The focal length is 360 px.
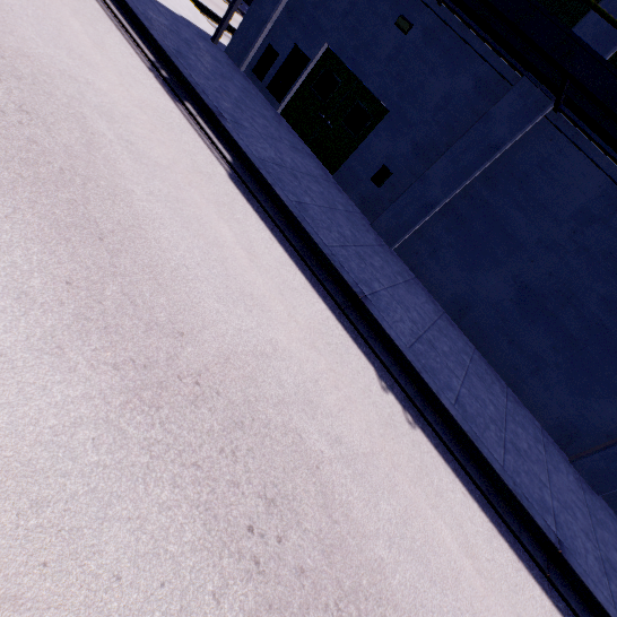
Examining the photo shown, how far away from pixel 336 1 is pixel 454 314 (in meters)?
9.60

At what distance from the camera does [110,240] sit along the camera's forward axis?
376 cm

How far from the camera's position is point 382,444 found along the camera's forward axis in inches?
188

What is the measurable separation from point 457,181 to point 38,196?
29.5ft

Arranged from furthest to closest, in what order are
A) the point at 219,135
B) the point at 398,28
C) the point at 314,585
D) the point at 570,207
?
the point at 398,28 > the point at 570,207 > the point at 219,135 > the point at 314,585

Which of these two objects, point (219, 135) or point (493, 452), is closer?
point (493, 452)

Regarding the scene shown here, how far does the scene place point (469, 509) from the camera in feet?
17.2

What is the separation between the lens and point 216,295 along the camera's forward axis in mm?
4365

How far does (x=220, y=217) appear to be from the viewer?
18.3 ft

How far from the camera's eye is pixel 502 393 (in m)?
8.95

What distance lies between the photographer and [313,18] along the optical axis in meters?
10.6

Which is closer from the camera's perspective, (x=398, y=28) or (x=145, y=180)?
(x=145, y=180)

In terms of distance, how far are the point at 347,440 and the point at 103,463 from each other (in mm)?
2693

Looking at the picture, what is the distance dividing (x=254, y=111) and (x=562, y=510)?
37.8ft

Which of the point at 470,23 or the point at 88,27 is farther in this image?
the point at 470,23

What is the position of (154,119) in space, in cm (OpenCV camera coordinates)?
(-265, -326, 613)

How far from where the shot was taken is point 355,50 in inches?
402

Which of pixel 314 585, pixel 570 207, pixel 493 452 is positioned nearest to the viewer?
pixel 314 585

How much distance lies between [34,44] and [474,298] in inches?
403

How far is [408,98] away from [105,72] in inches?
292

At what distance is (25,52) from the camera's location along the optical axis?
4.80m

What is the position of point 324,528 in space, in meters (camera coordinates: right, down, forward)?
(0.15, 2.02, 3.37)

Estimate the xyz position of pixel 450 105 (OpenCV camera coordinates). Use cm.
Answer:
(368, -527, 929)
